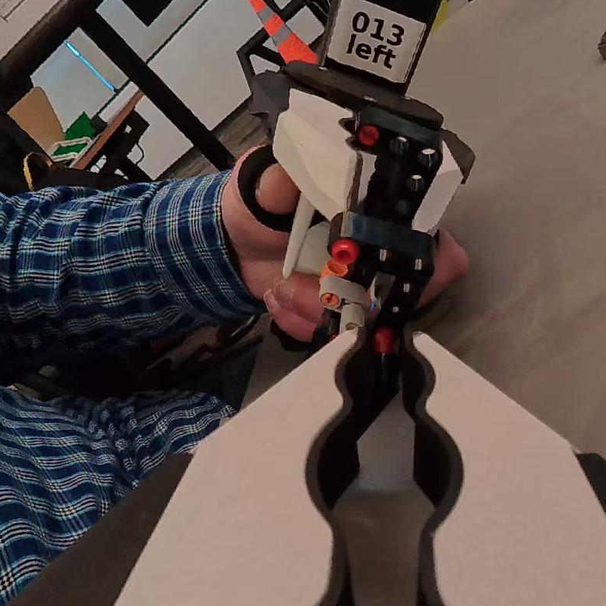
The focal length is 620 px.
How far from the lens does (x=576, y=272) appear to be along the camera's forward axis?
0.800 feet

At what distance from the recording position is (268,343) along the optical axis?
40.5 cm

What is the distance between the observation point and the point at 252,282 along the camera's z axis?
347mm

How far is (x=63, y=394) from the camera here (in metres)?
0.453

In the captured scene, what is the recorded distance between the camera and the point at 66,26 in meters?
0.700
